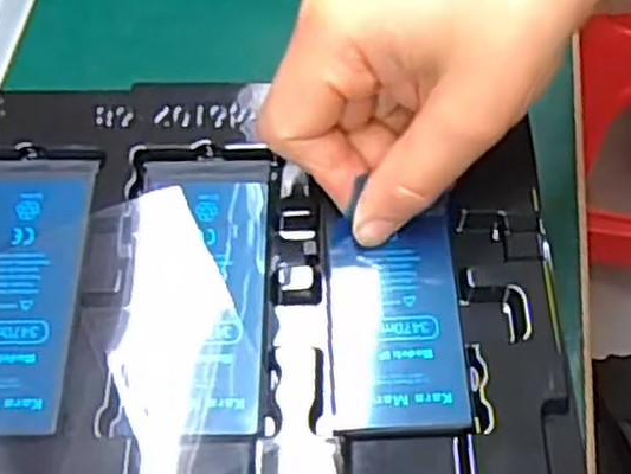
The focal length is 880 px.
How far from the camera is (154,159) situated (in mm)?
314

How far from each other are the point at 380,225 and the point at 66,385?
0.360 ft

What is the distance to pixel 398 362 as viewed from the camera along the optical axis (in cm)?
27.3

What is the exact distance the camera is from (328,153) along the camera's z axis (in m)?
0.276

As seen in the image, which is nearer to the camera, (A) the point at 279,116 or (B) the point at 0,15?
(A) the point at 279,116

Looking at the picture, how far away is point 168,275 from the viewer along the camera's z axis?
11.37 inches

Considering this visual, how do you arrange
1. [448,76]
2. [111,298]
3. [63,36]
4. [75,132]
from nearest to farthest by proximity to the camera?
[448,76], [111,298], [75,132], [63,36]

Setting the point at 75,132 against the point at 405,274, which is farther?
the point at 75,132

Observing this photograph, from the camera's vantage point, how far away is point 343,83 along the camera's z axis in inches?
10.14

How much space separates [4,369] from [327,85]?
132 millimetres

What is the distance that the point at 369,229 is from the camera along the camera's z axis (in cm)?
28.5

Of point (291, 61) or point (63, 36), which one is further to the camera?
point (63, 36)

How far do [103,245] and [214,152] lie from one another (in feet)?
0.170

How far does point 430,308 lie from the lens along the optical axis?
28.2 cm

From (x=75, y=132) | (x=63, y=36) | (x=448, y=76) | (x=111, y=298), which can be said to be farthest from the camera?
(x=63, y=36)

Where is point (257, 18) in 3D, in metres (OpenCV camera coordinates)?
(-0.032, -0.122, 0.492)

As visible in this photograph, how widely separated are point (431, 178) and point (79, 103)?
141mm

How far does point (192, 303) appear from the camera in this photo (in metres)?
0.283

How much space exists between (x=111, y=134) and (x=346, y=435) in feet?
0.450

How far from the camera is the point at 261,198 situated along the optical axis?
0.304 m

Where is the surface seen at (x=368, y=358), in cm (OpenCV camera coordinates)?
(1.7, 3.8, 27.3)

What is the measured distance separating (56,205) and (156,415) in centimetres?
8.6

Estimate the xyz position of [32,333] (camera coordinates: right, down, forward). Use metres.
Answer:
(-0.090, 0.031, 0.280)
